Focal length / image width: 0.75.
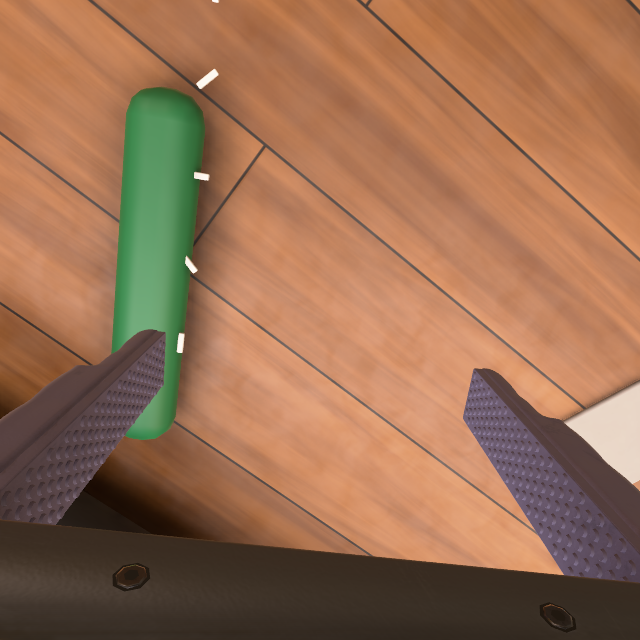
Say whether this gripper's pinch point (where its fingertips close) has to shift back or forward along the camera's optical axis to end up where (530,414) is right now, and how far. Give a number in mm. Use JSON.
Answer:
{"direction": "back", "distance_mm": 44}

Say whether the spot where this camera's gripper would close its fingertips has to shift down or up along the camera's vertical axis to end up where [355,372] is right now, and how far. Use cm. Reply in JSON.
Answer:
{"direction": "down", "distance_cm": 2.6}

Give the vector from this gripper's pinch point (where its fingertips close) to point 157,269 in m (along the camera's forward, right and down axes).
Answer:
(0.180, -0.128, -0.064)

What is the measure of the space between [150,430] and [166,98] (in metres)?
0.27

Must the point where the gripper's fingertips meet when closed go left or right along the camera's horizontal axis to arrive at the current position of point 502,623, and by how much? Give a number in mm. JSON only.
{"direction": "right", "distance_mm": 25}

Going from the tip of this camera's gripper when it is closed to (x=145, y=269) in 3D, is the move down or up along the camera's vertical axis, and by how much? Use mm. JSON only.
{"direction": "up", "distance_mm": 64}

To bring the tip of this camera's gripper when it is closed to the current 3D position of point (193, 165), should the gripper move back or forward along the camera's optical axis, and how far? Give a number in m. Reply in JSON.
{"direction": "forward", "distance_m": 0.169}

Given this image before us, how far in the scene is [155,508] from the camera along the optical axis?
504mm

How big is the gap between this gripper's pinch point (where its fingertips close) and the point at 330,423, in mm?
281

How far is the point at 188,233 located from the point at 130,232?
44 mm

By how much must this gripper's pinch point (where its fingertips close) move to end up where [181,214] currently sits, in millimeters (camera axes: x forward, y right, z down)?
(175, -108, -106)

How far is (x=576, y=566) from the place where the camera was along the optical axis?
121mm

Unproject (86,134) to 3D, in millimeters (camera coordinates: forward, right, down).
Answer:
(406, -194, -154)

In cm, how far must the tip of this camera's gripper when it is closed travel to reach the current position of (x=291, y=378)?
26.1

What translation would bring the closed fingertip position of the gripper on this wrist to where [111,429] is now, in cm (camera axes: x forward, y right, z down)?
(-5.8, -6.3, 1.0)

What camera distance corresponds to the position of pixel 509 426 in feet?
0.55

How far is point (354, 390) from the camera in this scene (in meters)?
0.47

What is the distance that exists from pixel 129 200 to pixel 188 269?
0.229ft

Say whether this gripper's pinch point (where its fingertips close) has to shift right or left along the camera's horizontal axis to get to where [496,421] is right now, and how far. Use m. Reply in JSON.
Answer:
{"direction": "right", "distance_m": 0.064}

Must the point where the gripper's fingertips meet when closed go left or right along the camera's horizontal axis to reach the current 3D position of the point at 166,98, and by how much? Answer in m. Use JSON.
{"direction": "left", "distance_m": 0.112}
